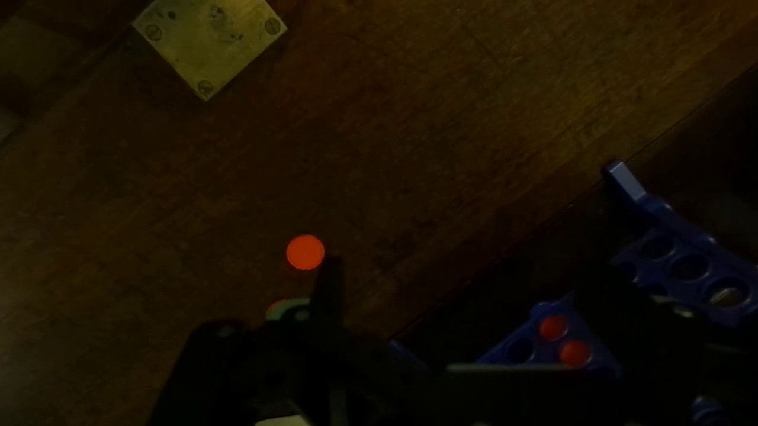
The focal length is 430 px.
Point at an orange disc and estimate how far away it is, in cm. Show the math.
Pixel: (306, 246)
Opposite edges: (286, 252), (324, 252)
Apparent size = 324 - 286 = 38 px
Real size ~ 3.2 cm
Distance = focal length * real size / apparent size = 430 * 3.2 / 38 = 36.2 cm
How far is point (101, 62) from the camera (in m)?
0.289
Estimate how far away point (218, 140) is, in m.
0.323
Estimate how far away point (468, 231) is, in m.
0.389
